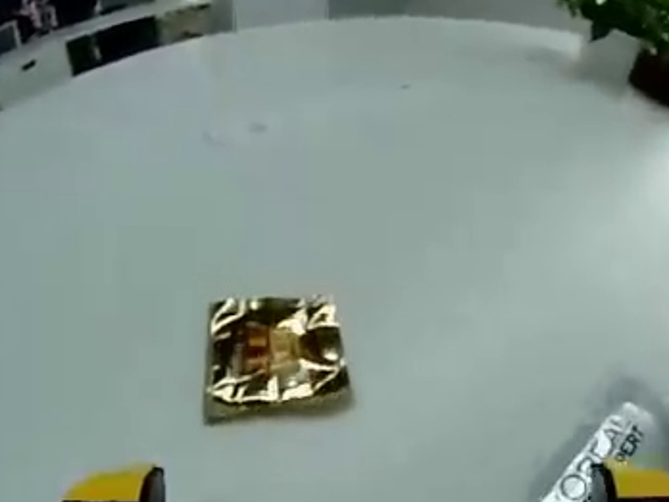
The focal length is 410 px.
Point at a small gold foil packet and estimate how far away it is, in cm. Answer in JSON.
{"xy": [273, 347], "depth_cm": 17.7}
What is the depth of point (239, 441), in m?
0.147
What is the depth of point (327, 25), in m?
0.743
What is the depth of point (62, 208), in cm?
24.8
